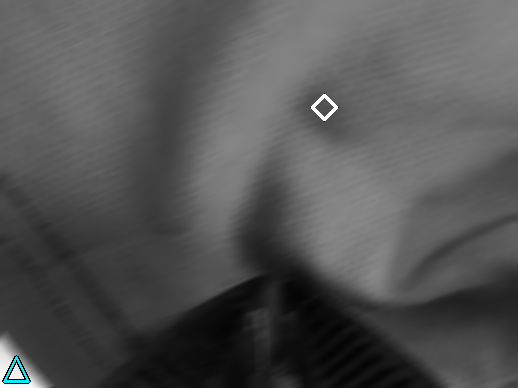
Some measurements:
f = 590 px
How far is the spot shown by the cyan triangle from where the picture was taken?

13.7 cm

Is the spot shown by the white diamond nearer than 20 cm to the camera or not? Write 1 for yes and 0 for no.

1

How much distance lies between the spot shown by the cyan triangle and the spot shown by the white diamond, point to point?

9.1 cm

